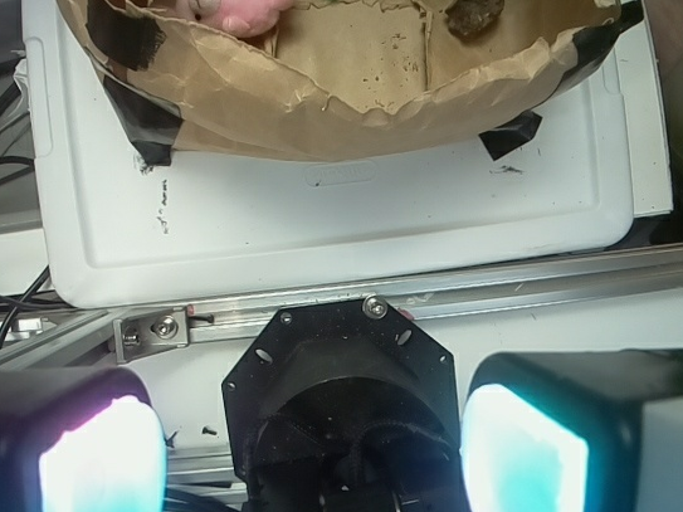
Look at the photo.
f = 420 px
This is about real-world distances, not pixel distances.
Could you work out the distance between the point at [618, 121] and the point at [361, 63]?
Around 19.3 cm

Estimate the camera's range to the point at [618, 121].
Around 30.7 cm

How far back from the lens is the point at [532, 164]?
Around 30.1 cm

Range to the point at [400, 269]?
Around 28.6 cm

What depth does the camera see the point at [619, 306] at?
Around 30.6 cm

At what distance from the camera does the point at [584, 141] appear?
Around 30.6 cm

